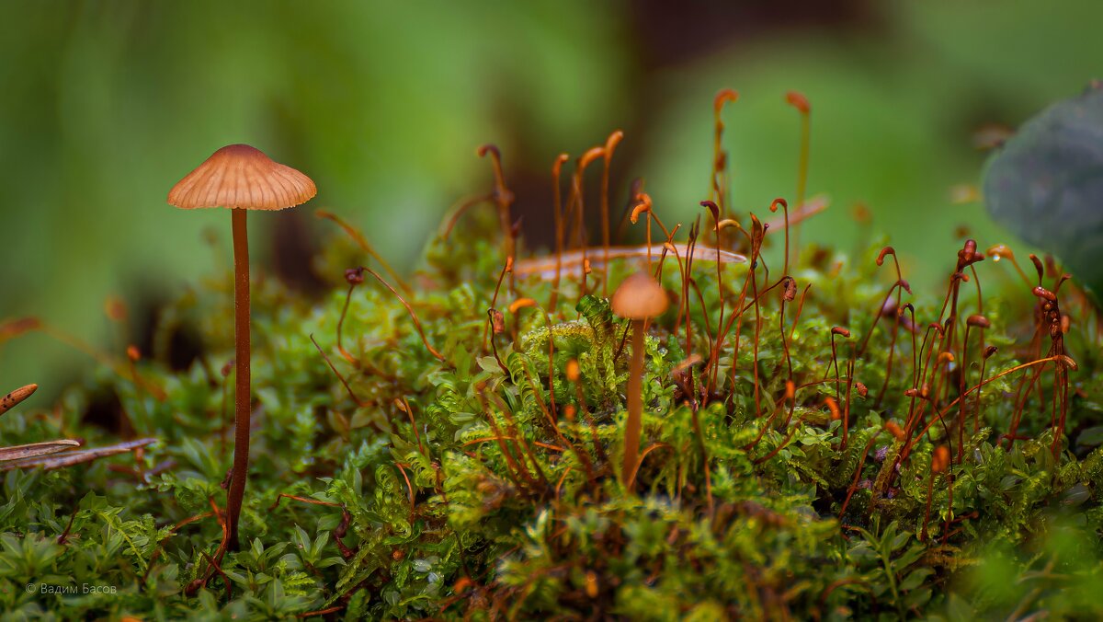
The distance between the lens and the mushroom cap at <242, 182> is 93 millimetres.
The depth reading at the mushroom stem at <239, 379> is 102 millimetres.
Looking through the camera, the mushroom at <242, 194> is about 92 millimetres away.
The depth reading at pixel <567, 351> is 109 millimetres.
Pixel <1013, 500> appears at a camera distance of 99 millimetres.
